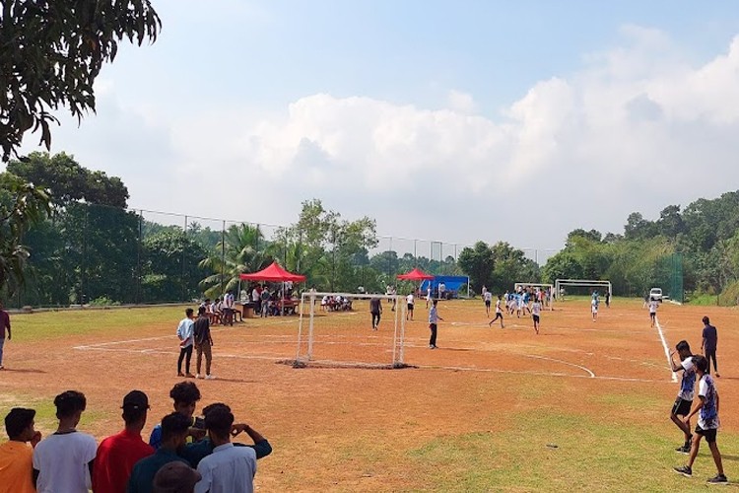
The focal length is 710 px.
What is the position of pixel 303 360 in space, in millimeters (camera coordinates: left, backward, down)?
(2029, -22047, 3525)

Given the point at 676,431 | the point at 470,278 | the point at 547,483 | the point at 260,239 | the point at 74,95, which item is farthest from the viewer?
the point at 470,278

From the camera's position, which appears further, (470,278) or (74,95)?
(470,278)

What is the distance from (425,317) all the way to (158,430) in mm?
40449

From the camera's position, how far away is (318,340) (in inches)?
1180

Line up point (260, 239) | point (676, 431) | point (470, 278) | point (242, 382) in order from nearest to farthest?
point (676, 431) → point (242, 382) → point (260, 239) → point (470, 278)

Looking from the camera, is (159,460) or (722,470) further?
(722,470)

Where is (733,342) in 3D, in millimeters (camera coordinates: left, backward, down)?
(-16815, -32875, 4437)

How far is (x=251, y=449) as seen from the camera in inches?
215

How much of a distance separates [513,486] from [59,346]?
1997 centimetres

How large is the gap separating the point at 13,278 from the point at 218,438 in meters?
1.83

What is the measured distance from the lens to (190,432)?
233 inches

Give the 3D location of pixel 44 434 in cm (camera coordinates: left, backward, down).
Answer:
(548, -1201, 317)

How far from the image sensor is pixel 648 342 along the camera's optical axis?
3148 cm

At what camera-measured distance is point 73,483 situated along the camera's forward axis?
5.52 meters

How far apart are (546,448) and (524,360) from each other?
1272 cm

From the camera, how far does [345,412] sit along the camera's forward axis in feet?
48.3

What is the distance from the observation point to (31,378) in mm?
17922

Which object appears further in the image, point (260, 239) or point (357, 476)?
point (260, 239)

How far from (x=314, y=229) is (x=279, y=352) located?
43.3 m

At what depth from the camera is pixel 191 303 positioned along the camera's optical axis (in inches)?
2057

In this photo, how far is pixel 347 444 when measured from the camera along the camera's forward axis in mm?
11984

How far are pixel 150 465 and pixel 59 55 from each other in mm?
2739
